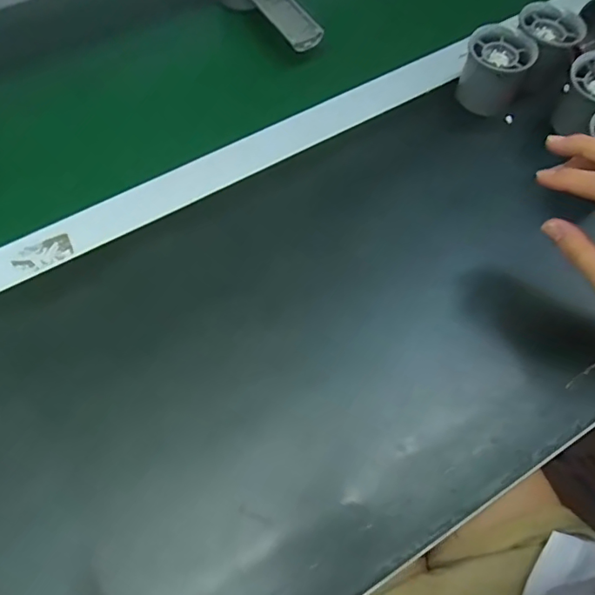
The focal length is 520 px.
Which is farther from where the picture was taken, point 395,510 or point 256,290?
point 256,290

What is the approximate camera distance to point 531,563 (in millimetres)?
430

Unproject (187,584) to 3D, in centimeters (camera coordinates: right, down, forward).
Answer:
(-6.3, 16.5, 30.1)

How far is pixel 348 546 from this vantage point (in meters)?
0.311

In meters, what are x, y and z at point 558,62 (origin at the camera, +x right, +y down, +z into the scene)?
(0.214, -0.192, 0.427)

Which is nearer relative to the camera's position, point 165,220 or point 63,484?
point 63,484

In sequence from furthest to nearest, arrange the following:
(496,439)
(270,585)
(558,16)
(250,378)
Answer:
(558,16), (250,378), (496,439), (270,585)

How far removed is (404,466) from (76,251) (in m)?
0.287

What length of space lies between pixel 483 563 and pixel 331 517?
0.203 meters

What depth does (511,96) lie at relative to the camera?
0.442 metres

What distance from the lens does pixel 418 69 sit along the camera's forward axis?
1.652ft

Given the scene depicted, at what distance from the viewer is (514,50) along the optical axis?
1.447ft

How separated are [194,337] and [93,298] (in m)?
0.082

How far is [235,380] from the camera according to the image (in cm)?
39.2

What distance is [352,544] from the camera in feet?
1.025

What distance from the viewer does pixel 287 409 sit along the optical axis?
38.0 centimetres

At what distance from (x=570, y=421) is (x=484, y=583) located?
180mm

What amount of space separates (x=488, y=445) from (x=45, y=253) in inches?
13.77

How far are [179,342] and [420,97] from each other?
1.002ft

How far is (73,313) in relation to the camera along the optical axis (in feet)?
1.292

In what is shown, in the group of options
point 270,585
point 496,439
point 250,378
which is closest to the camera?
point 270,585

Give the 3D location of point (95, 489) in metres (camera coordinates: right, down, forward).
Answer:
(-0.130, 0.124, 0.337)
